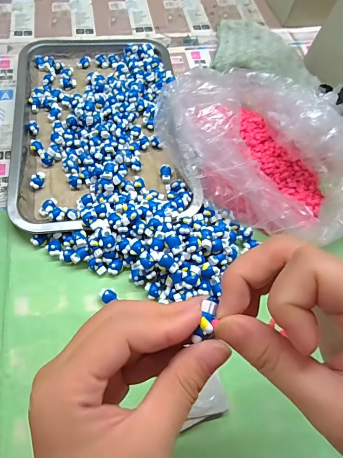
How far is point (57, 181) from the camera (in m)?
0.39
